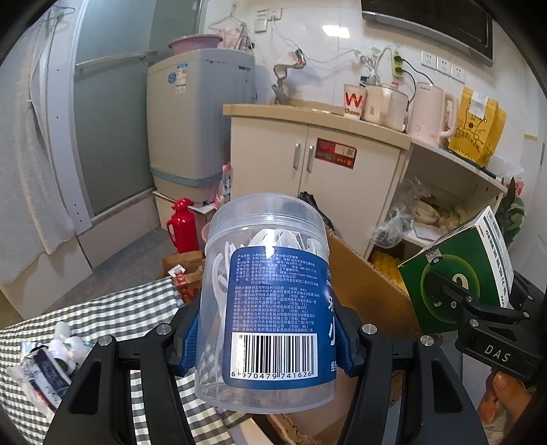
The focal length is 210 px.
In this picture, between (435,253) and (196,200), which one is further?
(196,200)

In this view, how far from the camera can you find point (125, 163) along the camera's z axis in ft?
3.198

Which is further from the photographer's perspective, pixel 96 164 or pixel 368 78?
pixel 96 164

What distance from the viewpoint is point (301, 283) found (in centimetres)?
7.5

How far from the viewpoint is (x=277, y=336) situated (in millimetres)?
63

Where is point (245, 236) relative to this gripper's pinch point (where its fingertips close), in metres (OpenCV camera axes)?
(-0.008, -0.034, -0.046)

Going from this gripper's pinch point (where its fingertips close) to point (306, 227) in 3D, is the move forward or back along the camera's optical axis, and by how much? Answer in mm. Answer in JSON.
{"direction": "back", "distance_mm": 39}

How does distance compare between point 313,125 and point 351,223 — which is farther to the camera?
point 351,223

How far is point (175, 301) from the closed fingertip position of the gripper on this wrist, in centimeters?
25.2

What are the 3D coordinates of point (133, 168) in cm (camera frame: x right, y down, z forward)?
(-78.7, -39.5, 104.1)

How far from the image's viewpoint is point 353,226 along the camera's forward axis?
77.2 cm

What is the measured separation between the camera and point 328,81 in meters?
0.852

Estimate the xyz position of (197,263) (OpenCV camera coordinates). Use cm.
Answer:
(-26.9, 11.1, 80.4)

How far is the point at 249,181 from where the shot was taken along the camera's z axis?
92.8 centimetres

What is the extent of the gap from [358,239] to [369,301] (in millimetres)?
535

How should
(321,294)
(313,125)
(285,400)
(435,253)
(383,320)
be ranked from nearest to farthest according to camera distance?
1. (285,400)
2. (321,294)
3. (435,253)
4. (383,320)
5. (313,125)

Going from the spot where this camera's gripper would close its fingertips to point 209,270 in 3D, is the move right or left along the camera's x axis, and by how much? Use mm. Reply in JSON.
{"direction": "left", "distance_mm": 24}

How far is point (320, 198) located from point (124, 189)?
3.591 ft

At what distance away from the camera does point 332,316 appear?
0.080m

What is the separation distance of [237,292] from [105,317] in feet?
1.150

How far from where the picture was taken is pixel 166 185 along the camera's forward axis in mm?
1085

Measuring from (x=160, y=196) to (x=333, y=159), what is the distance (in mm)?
1007

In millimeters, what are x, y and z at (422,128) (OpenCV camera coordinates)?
(566, -382, 528)

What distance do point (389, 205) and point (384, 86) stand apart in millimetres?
430

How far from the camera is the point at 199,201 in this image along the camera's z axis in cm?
104.1

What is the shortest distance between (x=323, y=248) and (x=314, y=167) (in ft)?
2.348

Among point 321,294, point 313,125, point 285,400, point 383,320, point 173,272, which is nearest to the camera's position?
point 285,400
